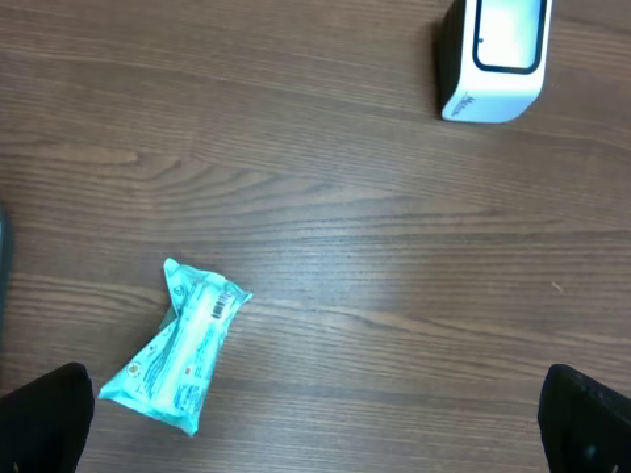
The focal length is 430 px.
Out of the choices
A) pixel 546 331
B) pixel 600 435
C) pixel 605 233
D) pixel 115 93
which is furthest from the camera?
pixel 605 233

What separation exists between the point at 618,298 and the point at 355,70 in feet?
1.234

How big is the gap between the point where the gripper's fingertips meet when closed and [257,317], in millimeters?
301

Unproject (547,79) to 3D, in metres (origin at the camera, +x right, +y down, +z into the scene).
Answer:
(0.271, -0.183, 0.498)

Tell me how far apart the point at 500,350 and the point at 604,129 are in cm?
29.4

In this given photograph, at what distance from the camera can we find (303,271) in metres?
0.404

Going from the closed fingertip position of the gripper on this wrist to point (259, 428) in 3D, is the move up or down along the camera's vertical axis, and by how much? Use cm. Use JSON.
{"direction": "down", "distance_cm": 13.5}

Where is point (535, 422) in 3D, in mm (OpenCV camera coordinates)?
(46, 39, 90)

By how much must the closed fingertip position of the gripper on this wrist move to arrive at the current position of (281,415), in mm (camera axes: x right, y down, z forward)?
(-28, 125, 283)

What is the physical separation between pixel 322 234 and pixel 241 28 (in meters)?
0.231

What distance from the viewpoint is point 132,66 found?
41.1 centimetres

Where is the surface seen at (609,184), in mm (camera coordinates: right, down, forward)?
(335, -59, 487)

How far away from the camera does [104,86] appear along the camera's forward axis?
0.403m

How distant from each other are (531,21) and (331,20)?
0.198 m

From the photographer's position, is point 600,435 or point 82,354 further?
point 82,354

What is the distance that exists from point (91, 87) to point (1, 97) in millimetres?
78

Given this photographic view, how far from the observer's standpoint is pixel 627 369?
0.448 metres

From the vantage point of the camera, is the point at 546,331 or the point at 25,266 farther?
the point at 546,331

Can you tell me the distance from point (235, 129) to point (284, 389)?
0.822 ft

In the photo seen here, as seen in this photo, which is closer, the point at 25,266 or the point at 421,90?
the point at 25,266

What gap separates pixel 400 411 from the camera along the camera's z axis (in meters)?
0.397

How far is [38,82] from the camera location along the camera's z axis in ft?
1.288

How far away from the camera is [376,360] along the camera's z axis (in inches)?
15.81

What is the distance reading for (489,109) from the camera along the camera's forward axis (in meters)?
0.441

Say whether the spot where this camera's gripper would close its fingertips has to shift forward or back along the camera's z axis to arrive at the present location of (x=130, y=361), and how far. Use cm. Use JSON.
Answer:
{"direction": "forward", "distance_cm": 24.0}

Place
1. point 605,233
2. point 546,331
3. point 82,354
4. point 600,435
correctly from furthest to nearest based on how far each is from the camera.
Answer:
point 605,233 > point 546,331 > point 82,354 > point 600,435

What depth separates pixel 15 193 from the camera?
37.1cm
